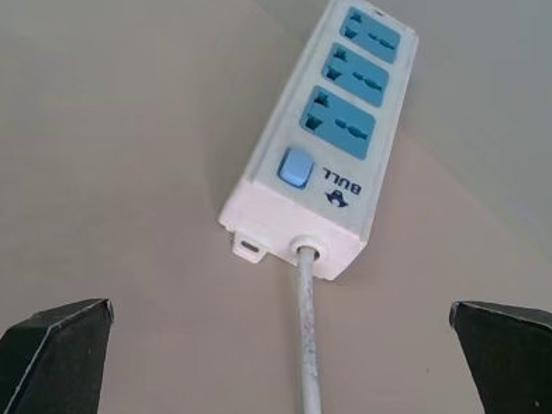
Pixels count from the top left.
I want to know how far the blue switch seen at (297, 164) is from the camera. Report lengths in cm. about 23.0 centimeters
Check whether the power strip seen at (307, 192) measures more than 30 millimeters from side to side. yes
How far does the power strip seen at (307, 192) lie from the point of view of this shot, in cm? about 22.8 centimeters
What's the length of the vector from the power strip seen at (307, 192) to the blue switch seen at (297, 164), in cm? about 1.3 centimeters
